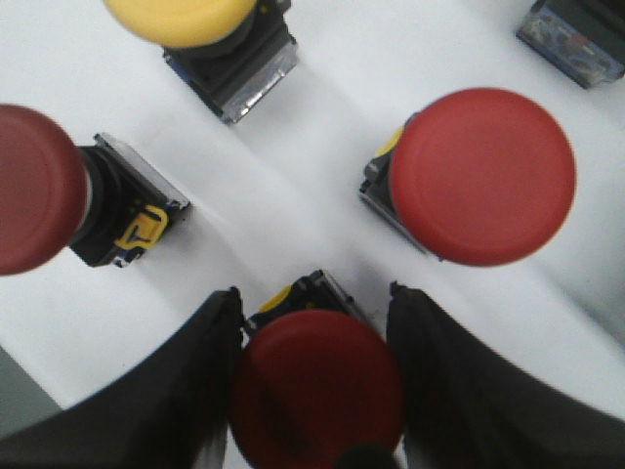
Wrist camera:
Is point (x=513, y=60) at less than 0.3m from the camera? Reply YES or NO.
YES

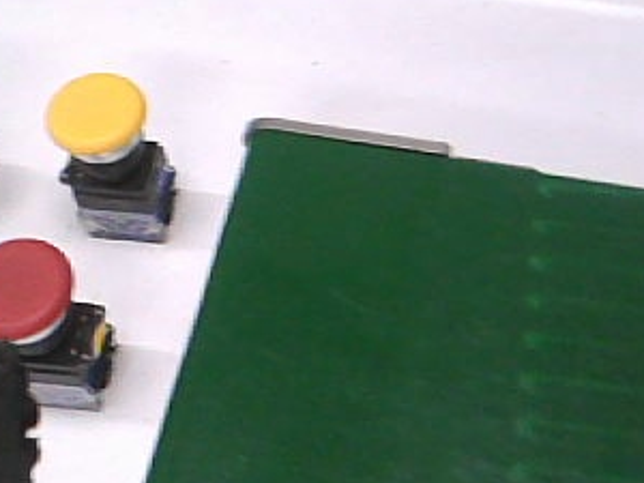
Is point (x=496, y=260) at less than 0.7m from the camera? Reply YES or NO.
YES

